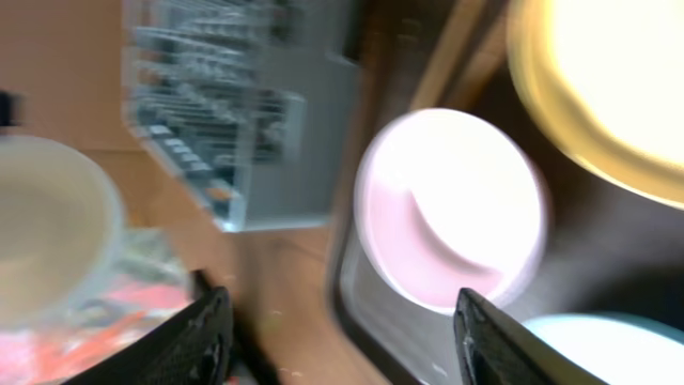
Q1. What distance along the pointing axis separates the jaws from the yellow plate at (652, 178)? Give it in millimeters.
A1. 76 millimeters.

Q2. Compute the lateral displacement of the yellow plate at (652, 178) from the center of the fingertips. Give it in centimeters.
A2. 14.5 centimeters right.

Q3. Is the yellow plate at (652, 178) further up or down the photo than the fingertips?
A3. Up.

